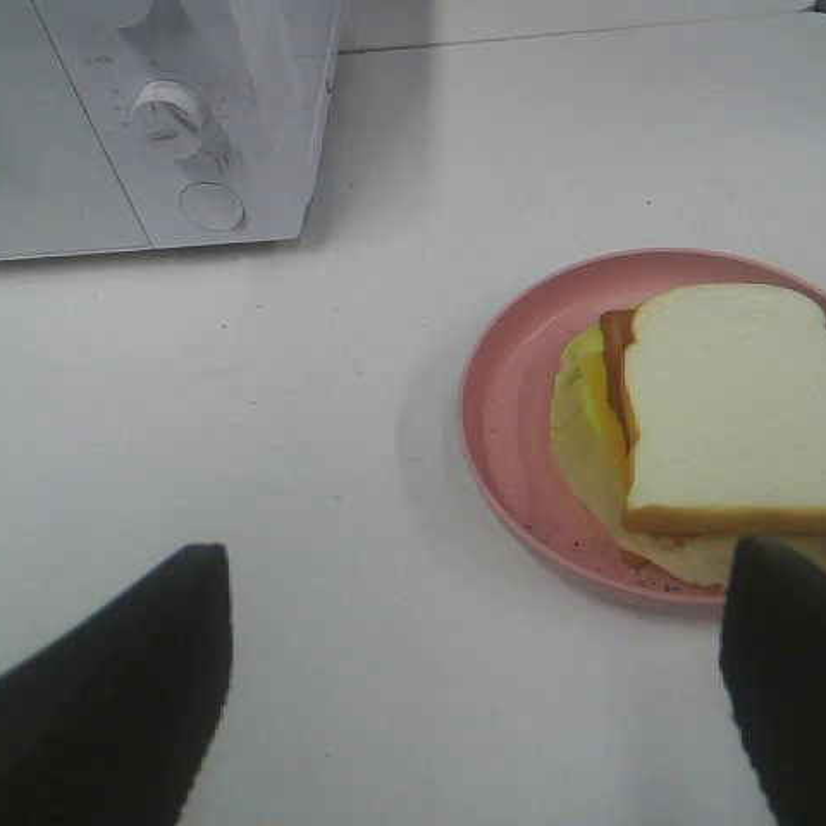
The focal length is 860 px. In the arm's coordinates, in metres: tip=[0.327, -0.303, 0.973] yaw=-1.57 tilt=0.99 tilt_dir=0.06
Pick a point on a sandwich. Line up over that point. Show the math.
Sandwich: pixel (752, 413)
Spot straight below the gripper: below the picture
Error right in the picture ≈ 0.109 m
Error up in the picture ≈ 0.161 m
Picture right, in the arm's axes = (cos(yaw), sin(yaw)) = (cos(-1.57), sin(-1.57)) = (0.001, -1.000)
Picture up, in the arm's axes = (-sin(yaw), cos(yaw)) = (1.000, 0.001)
Move = error right × picture right + error up × picture up = 0.109 × (0.001, -1.000) + 0.161 × (1.000, 0.001) = (0.161, -0.109) m
Target = tip + move = (0.327, -0.303) + (0.161, -0.109) = (0.488, -0.412) m
Length of the move = √(0.161² + (-0.109)²) = 0.194 m
Lined up already (within 0.02 m)? 0.194 ≥ 0.02, so no
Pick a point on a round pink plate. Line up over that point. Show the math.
Round pink plate: pixel (503, 405)
Spot straight below the gripper: below the picture
Error right in the picture ≈ 0.000 m
Error up in the picture ≈ 0.201 m
Picture right, in the arm's axes = (cos(yaw), sin(yaw)) = (cos(-1.57), sin(-1.57)) = (0.001, -1.000)
Picture up, in the arm's axes = (-sin(yaw), cos(yaw)) = (1.000, 0.001)
Move = error right × picture right + error up × picture up = 0.000 × (0.001, -1.000) + 0.201 × (1.000, 0.001) = (0.201, 0.000) m
Target = tip + move = (0.327, -0.303) + (0.201, 0.000) = (0.528, -0.303) m
Length of the move = √(0.201² + 0.000²) = 0.201 m
Lined up already (within 0.02 m)? 0.201 ≥ 0.02, so no
